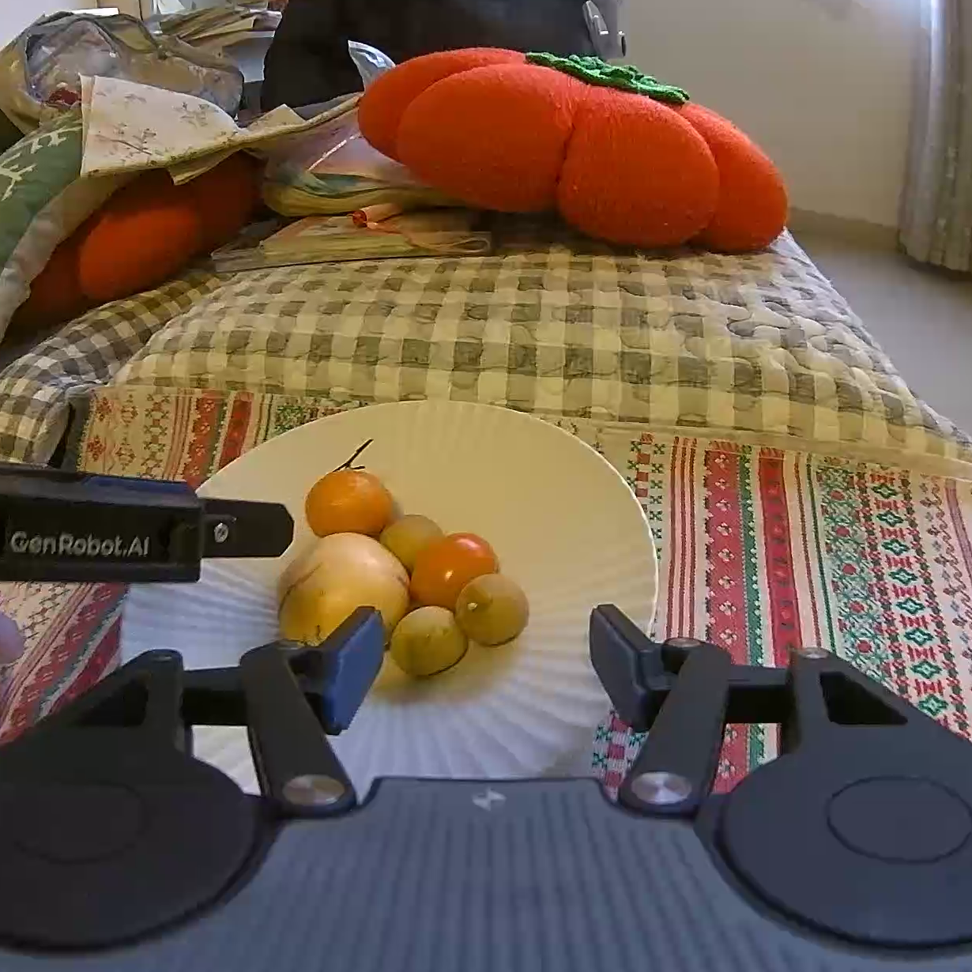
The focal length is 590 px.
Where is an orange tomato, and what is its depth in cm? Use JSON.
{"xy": [452, 568], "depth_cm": 22.5}
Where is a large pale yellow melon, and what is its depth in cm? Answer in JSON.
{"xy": [344, 585], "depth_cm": 21.0}
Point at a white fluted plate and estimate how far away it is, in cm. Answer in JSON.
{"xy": [570, 498], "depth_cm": 24.4}
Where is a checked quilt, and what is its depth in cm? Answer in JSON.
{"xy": [491, 324], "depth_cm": 32.8}
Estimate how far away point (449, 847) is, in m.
0.048
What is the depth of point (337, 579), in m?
0.211
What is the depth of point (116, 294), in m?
0.474
